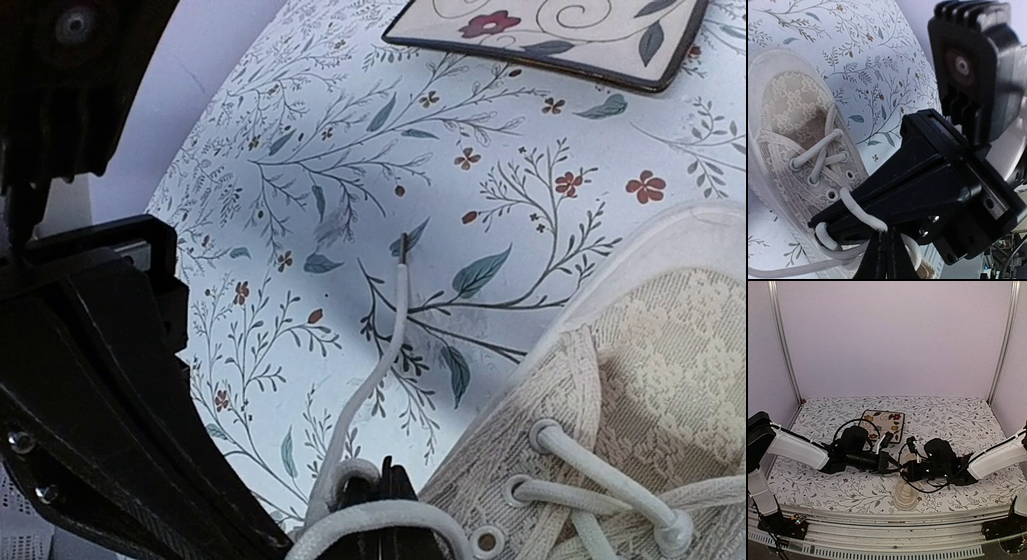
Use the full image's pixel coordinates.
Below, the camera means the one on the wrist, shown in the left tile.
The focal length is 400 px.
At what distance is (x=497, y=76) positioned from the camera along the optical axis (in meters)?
0.21

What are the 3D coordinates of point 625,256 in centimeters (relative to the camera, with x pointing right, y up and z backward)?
(6.8, 0.6, -9.4)

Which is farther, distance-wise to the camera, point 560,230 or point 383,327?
point 383,327

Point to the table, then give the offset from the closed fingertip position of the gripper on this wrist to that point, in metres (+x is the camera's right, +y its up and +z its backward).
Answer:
(350, 140), offset (-0.018, 0.147, -0.171)

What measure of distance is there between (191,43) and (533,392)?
2.199 ft

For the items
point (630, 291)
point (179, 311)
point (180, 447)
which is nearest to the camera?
point (180, 447)

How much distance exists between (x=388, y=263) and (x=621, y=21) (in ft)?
0.62

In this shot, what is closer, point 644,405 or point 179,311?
point 644,405

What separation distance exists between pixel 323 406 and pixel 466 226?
11.4 cm

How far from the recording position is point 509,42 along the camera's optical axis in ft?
0.62

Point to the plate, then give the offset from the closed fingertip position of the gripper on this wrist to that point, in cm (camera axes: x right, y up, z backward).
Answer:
(525, 58), offset (7.6, 16.6, -8.1)

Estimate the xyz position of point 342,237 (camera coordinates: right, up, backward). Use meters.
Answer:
(-0.019, 0.024, -0.232)

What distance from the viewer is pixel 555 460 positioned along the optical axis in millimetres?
85

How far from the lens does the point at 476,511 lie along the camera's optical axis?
8.6cm

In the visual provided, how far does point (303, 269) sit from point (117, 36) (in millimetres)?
198

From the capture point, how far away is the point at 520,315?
154 mm

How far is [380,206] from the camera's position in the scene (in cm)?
22.3

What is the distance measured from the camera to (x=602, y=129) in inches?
6.20

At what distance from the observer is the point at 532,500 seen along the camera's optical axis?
82mm
